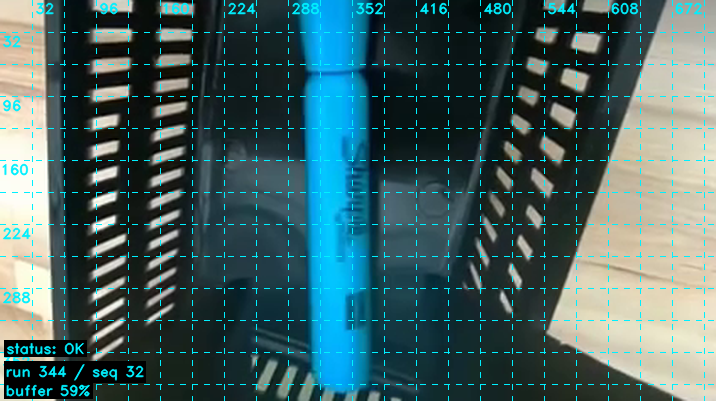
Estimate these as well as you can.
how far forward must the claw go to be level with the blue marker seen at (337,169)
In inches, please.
1.8 inches
